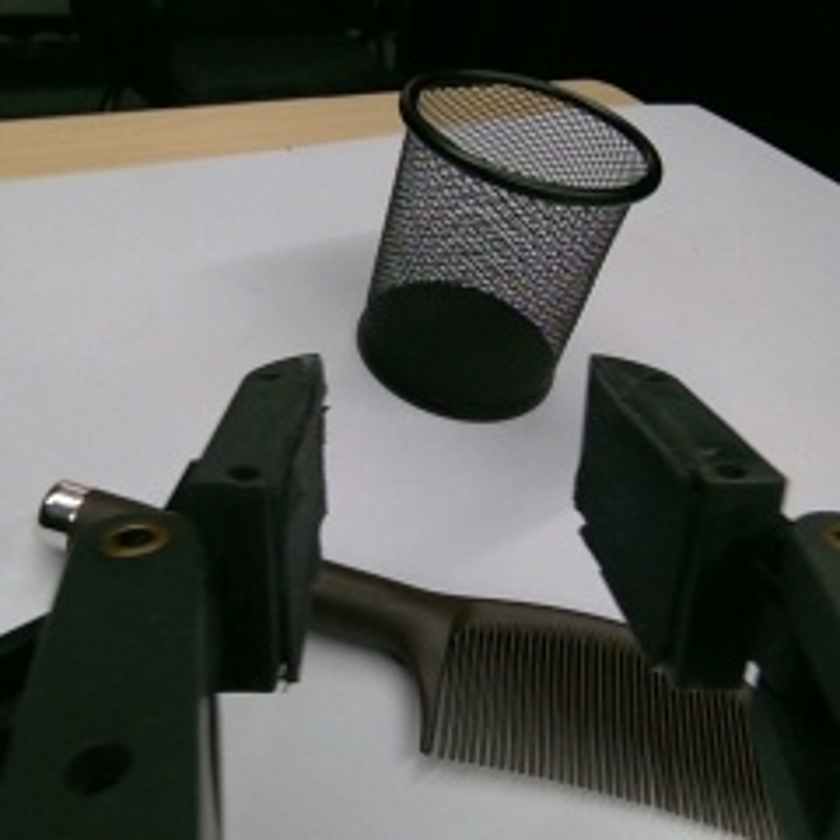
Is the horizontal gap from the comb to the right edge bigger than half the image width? No.
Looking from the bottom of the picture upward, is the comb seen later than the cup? No.
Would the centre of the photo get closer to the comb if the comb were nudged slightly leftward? Yes.
